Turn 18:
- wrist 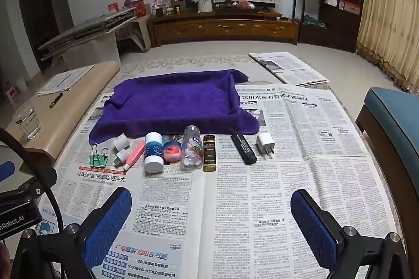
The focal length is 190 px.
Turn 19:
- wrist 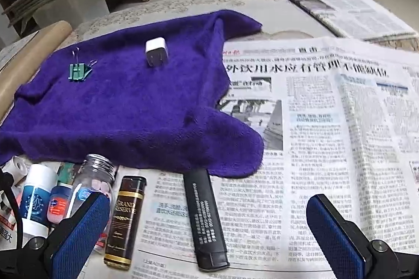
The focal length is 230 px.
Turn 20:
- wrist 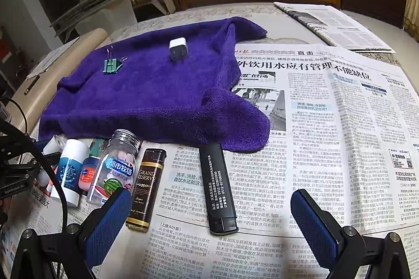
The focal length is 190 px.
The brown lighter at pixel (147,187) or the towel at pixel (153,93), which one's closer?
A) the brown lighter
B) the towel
A

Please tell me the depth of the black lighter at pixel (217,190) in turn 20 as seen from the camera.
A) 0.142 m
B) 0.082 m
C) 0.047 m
A

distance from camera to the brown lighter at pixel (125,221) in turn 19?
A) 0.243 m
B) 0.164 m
B

